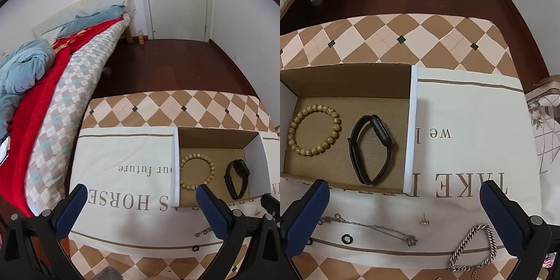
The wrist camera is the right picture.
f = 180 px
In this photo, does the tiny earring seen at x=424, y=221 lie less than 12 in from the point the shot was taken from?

Yep

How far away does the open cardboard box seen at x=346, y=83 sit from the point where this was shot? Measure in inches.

Somewhere near 7.6 in.

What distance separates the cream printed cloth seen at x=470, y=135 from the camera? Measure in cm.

Roughly 22.4 cm.

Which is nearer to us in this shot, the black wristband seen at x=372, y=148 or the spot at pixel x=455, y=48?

The black wristband seen at x=372, y=148, by the look of it.

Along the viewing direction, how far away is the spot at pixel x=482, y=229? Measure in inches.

The camera is 7.8 in from the spot at pixel x=482, y=229.

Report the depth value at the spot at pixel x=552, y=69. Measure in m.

I'd say 0.681 m.

